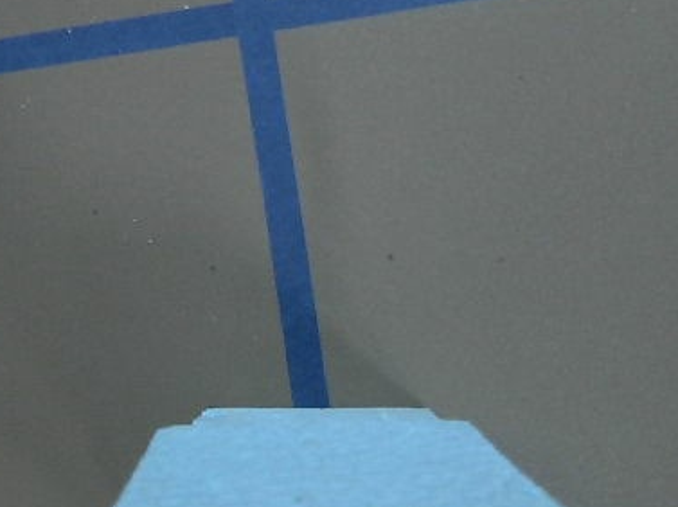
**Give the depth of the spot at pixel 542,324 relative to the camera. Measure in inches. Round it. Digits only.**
9

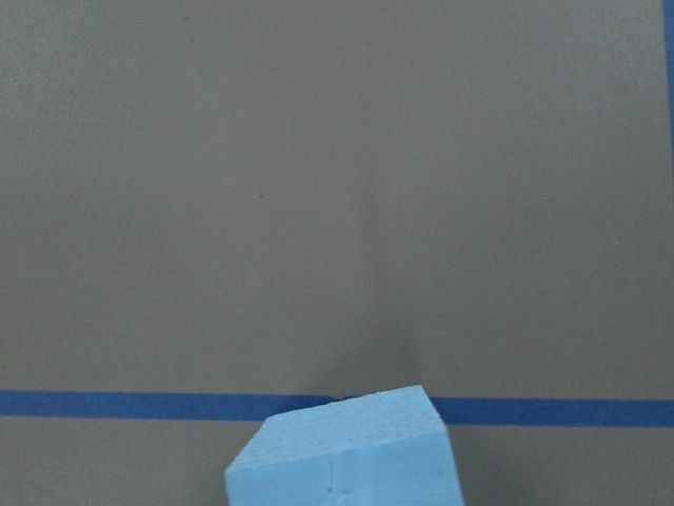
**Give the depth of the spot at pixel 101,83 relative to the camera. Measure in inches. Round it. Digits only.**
8

